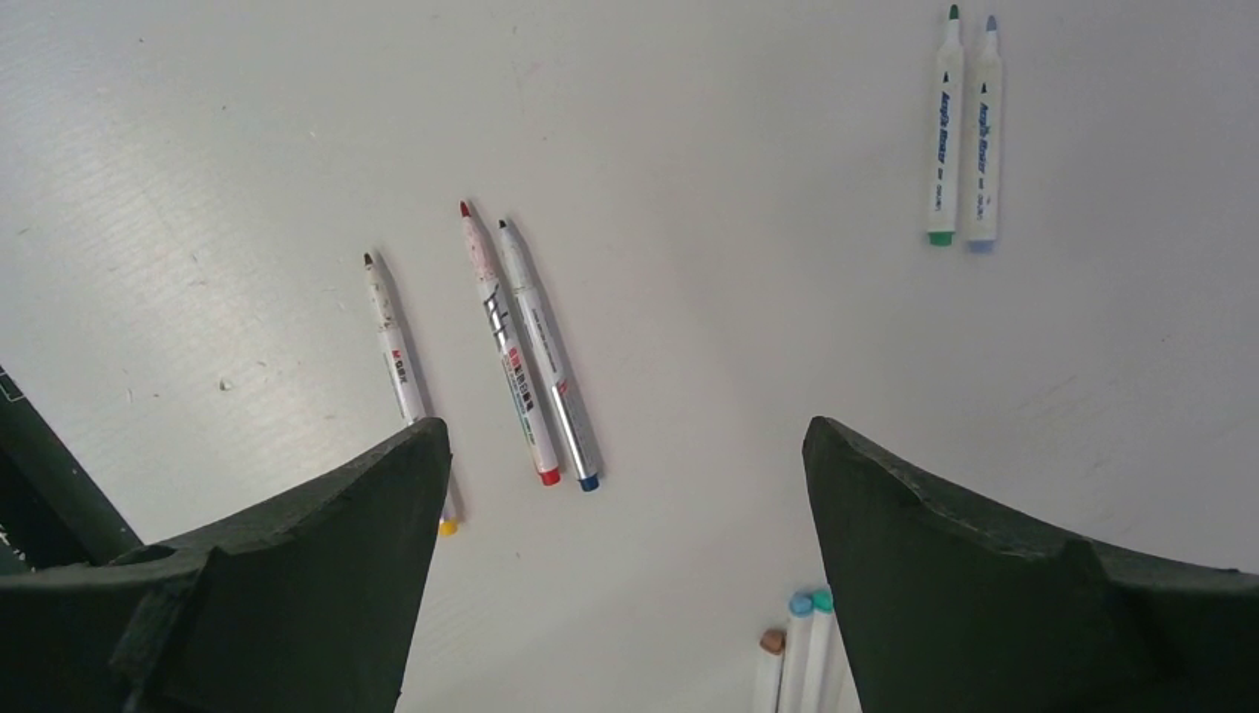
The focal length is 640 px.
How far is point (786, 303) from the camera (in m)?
0.315
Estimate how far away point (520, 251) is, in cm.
28.8
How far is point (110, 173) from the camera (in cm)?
26.0
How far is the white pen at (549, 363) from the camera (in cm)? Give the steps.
Real span ≈ 13.0 cm
Endpoints: (499, 224), (595, 488)
Span in pixels = √((595 − 499)² + (488 − 224)²) = 281 px
Distance from the camera = focal length × real span / span in pixels = 640 × 13.0 / 281 = 29.6 cm
